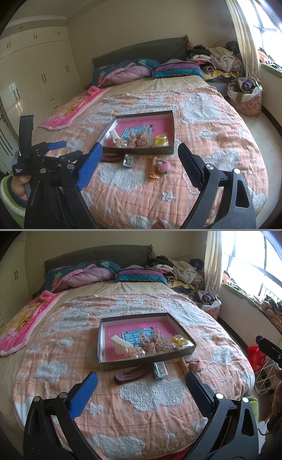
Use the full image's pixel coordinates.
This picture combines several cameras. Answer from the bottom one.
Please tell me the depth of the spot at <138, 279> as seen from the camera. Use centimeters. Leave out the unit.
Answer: 108.5
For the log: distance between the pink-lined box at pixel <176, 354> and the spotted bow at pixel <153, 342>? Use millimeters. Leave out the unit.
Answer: 81
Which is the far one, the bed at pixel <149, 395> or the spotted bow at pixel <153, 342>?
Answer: spotted bow
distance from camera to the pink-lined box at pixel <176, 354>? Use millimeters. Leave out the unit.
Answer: 316
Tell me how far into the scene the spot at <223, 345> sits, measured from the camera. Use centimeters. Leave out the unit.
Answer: 39.8
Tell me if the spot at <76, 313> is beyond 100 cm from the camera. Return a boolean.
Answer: False
